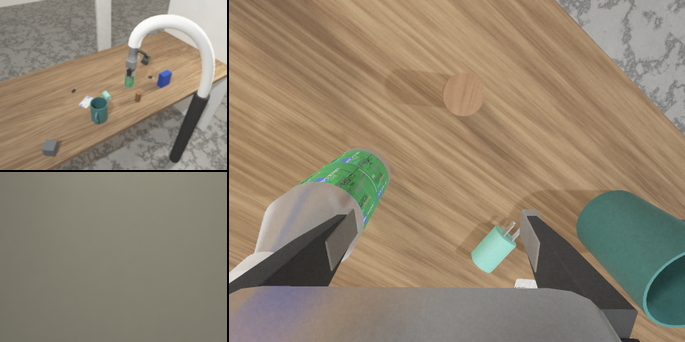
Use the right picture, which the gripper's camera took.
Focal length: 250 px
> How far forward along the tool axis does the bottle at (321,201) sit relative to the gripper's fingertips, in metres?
Approximately 0.028 m.
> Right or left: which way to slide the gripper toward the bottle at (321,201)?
Left.
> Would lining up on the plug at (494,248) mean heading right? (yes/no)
Yes.
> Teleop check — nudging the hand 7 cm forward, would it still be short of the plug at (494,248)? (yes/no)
Yes.
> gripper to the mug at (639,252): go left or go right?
Right.
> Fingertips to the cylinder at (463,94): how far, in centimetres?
Approximately 11.1 cm.
